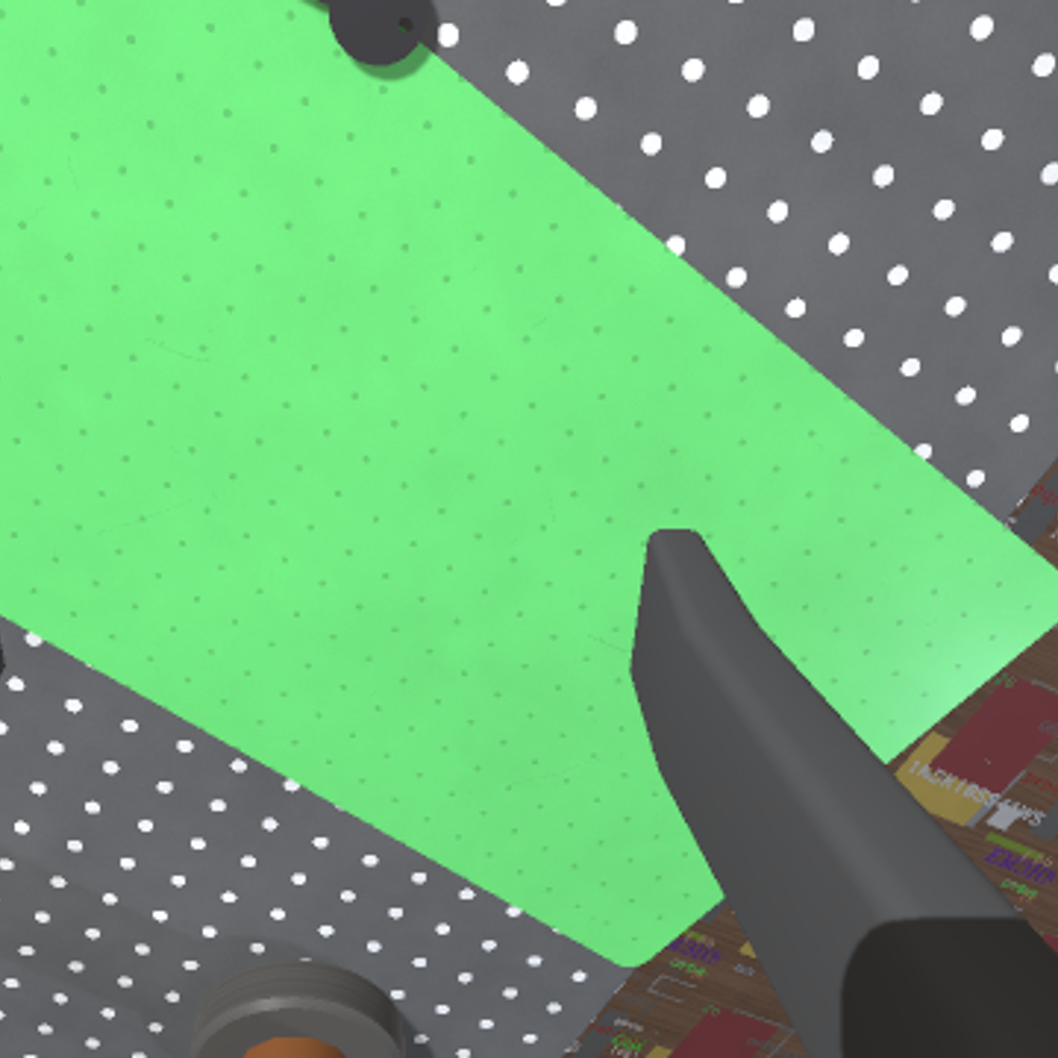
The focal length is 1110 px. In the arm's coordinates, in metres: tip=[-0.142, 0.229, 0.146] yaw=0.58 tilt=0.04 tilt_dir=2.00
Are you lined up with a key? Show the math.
Key: pixel (377, 27)
Going straight down, the gripper lands at: (365, 217)
Error right in the image ≈ 0.003 m
Error up in the image ≈ 0.049 m
Image right, in the arm's axes = (cos(yaw), sin(yaw)) = (cos(0.58), sin(0.58)) = (0.836, 0.548)
Image up, in the arm's axes = (-sin(yaw), cos(yaw)) = (-0.548, 0.836)
Move = error right * image right + error up * image up = 0.003 * (0.836, 0.548) + 0.049 * (-0.548, 0.836) = (-0.024, 0.043) m
Target = tip + move = (-0.142, 0.229) + (-0.024, 0.043) = (-0.166, 0.272) m
Distance to move = sqrt((-0.024)^2 + 0.043^2) = 0.049 m
Lined up (within 0.02 m)? 0.049 >= 0.02, so no
